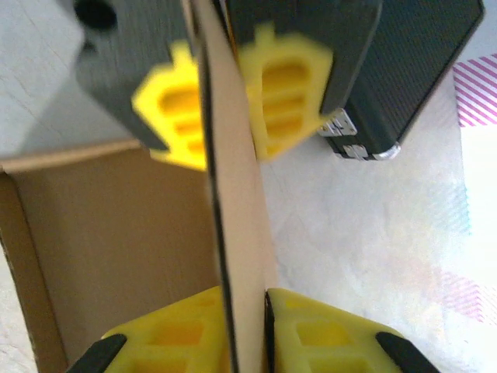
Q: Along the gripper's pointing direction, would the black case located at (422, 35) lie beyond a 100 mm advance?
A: yep
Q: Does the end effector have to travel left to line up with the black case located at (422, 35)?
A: nope
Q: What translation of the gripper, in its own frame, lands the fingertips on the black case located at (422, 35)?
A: right 144 mm; up 75 mm; forward 213 mm
